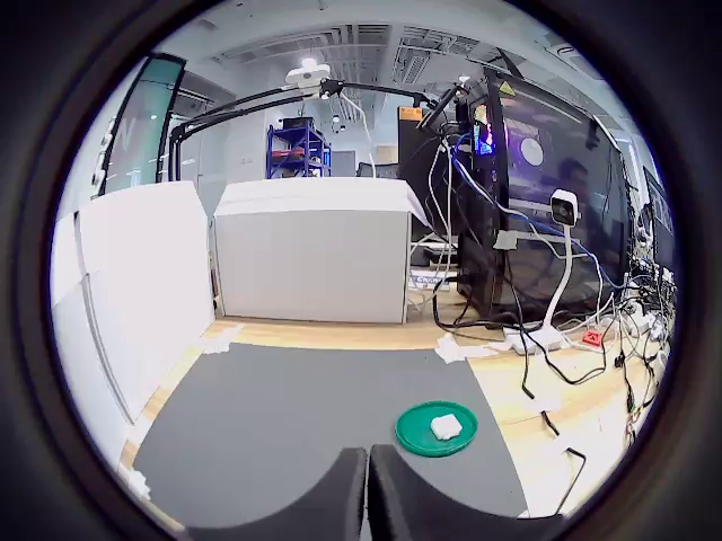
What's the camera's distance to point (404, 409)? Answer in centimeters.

about 32.1cm

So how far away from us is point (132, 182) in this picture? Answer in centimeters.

about 183.5cm

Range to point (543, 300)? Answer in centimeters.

about 50.5cm

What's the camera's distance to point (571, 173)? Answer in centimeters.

about 41.8cm

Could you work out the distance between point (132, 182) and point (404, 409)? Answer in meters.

about 2.842m

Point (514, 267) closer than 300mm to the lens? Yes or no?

no

